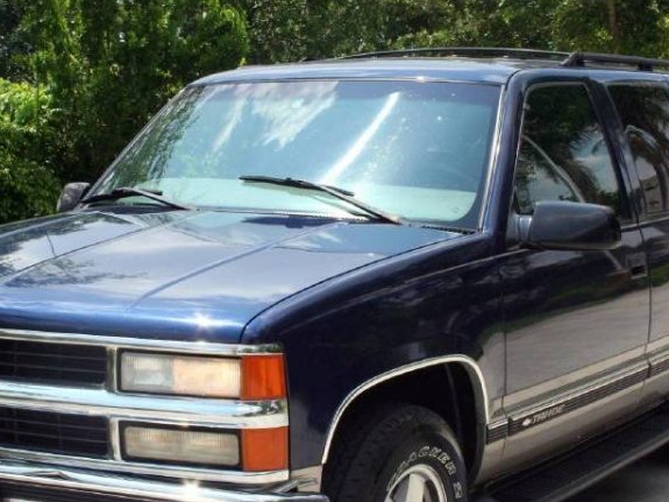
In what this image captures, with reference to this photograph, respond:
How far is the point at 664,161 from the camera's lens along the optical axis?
6.43m

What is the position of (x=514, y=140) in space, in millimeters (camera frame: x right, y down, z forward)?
(684, -419, 5224)

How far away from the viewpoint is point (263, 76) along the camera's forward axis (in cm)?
588

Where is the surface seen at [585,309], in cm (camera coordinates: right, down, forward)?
(99, 23, 540)

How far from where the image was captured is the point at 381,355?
417cm

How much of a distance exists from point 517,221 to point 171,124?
168 centimetres

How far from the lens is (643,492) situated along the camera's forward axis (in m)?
6.59

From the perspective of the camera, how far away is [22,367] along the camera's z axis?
4.03 metres

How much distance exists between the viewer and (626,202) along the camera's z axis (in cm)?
594

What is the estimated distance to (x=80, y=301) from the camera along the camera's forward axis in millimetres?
4014

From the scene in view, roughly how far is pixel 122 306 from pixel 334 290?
628 mm

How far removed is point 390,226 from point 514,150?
68 centimetres

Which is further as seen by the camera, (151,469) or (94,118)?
(94,118)

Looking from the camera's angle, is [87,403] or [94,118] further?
[94,118]

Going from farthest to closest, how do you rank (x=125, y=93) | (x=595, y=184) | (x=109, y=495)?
(x=125, y=93)
(x=595, y=184)
(x=109, y=495)

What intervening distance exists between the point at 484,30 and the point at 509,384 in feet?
52.2

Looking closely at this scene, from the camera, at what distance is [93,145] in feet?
44.1

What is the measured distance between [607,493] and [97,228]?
9.89 feet

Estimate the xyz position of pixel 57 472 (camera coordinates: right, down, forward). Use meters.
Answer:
(-0.80, 0.64, 3.89)

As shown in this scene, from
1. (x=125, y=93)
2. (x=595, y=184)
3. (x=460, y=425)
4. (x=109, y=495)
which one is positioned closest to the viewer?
(x=109, y=495)

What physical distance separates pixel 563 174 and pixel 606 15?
12.0 metres

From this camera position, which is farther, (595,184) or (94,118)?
(94,118)

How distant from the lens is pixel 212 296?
13.0ft
